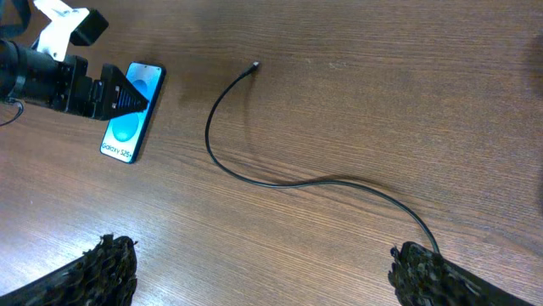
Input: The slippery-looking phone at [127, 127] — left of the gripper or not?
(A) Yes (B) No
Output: (A)
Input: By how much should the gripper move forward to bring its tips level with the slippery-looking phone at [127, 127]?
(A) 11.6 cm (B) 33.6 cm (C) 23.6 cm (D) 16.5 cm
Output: (B)
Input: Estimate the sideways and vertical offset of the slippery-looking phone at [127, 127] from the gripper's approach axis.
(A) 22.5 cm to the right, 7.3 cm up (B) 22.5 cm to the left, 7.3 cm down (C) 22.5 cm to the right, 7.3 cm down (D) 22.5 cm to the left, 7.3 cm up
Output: (B)
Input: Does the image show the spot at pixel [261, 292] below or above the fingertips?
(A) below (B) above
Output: (A)
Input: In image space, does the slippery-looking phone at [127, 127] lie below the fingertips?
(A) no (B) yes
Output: (A)
